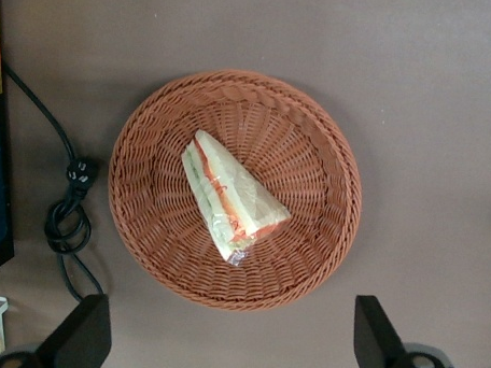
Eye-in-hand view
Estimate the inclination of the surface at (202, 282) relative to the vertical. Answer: 32°.
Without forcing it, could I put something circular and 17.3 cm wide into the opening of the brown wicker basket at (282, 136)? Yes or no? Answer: Yes.
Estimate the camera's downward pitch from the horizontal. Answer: 69°.
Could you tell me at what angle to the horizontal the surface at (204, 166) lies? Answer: 49°.
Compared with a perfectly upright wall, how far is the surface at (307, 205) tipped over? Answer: 86°.
